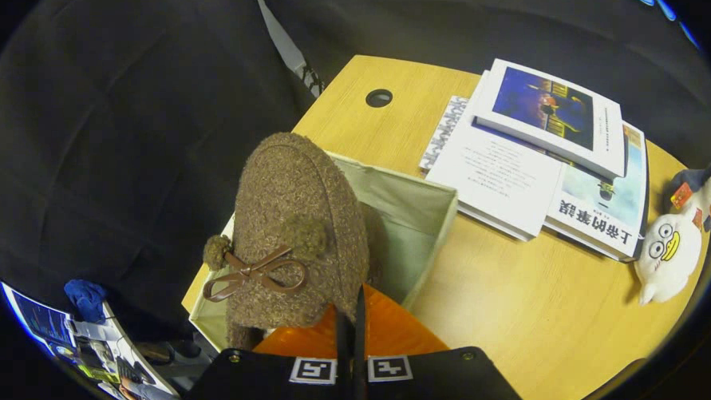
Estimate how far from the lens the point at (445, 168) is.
32.6 centimetres
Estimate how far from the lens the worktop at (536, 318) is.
26.8 centimetres
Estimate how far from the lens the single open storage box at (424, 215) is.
29.0 centimetres
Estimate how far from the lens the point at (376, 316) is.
10.9 centimetres
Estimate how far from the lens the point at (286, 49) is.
73.8 centimetres
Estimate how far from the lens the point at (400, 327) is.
9.8 centimetres
